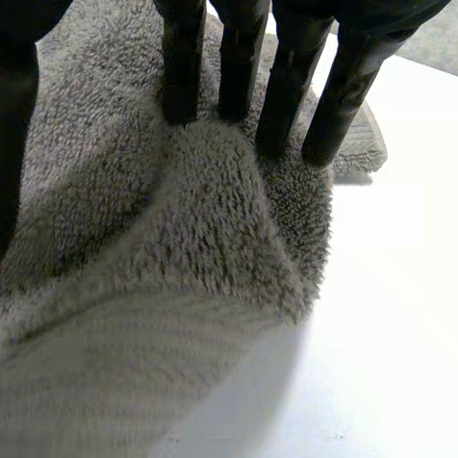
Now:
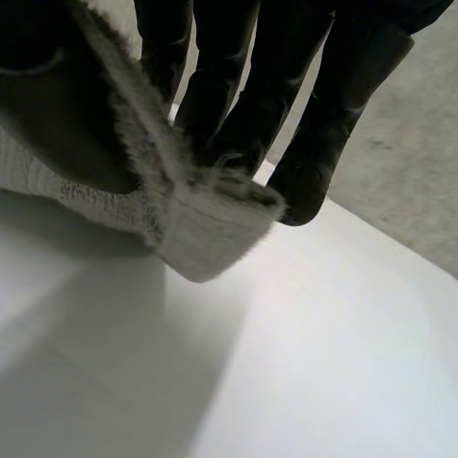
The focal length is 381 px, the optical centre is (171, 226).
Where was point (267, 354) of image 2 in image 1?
out of view
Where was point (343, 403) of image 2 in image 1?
out of view
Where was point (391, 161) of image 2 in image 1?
out of view
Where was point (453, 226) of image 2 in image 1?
out of view
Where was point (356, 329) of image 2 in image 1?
out of view
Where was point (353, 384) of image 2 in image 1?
out of view
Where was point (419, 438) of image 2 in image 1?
out of view
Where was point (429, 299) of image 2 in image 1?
out of view
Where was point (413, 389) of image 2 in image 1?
out of view
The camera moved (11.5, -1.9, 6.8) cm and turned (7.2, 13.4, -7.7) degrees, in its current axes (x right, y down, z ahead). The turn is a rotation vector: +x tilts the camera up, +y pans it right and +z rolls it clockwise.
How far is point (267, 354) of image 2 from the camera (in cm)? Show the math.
In image 1: out of view, so can't triangulate
Estimated depth ≈ 21.8 cm
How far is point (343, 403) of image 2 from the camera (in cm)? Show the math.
In image 1: out of view, so can't triangulate
Estimated depth ≈ 21.5 cm
